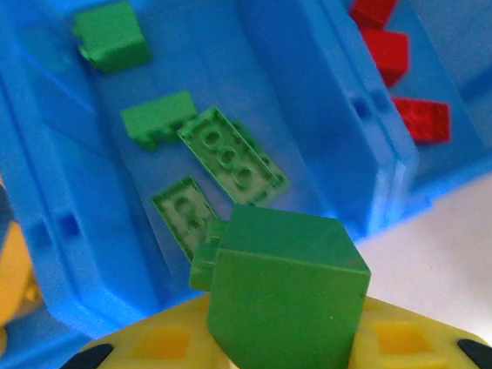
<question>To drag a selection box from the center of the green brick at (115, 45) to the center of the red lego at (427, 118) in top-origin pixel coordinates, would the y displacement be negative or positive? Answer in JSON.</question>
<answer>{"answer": "positive"}</answer>
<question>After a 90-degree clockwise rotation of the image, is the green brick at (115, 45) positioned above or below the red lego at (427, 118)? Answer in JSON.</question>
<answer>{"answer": "above"}</answer>
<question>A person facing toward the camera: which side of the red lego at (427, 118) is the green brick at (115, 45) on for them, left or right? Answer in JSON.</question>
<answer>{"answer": "right"}</answer>
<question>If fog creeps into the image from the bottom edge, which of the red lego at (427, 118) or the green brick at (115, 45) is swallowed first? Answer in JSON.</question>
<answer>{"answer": "the red lego"}</answer>
